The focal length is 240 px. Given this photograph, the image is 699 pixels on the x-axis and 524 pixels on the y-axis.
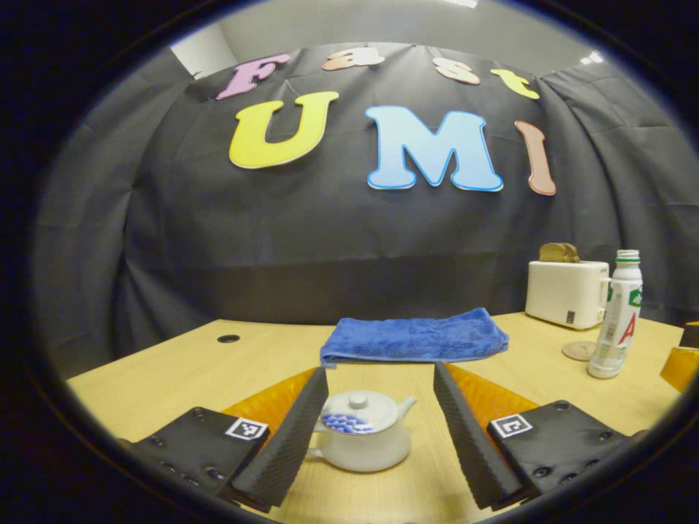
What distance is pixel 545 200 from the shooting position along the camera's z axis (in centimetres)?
50.6

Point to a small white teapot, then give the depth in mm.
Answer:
(363, 431), 123 mm

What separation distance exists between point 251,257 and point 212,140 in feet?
1.688

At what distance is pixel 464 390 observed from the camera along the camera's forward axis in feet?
0.300

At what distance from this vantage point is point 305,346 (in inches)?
18.57

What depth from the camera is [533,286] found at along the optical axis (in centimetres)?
47.3

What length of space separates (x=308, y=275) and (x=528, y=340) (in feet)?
1.786

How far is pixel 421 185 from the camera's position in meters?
0.543

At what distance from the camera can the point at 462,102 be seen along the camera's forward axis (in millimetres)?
525

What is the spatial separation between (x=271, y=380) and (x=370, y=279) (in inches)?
13.92

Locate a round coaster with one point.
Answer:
[578, 351]

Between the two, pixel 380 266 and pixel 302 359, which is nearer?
pixel 302 359

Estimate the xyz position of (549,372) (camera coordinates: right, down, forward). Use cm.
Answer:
(29.9, 19.6, 21.6)

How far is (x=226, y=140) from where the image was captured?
23.47 inches

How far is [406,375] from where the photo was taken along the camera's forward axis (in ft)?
1.049

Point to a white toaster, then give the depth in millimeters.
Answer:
(566, 292), 347 millimeters

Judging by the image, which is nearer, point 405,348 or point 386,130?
point 405,348

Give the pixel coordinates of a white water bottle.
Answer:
[617, 315]

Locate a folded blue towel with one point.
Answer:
[416, 336]

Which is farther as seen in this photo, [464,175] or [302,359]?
[464,175]

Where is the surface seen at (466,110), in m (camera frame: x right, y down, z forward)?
(0.355, -0.556, 0.525)

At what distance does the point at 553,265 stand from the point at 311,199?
24.97 inches
